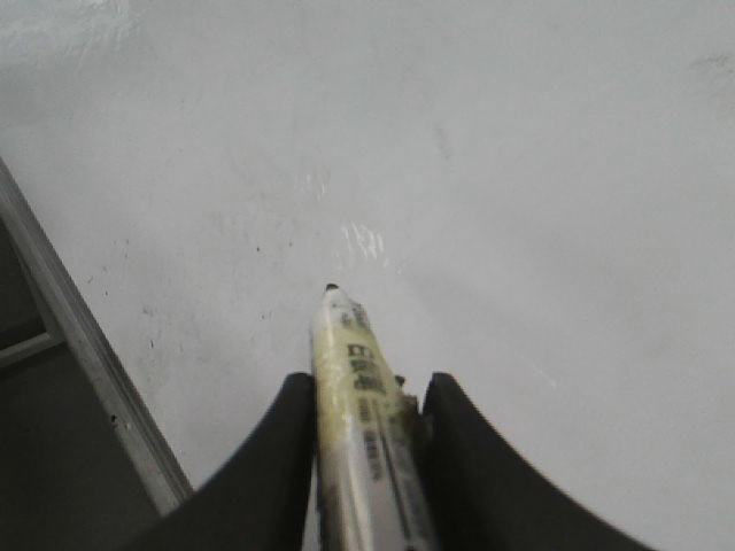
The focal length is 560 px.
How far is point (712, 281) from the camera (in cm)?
18.2
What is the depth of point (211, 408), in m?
0.264
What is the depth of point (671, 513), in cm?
17.6
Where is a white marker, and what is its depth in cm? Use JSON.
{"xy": [373, 510], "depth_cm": 7.2}
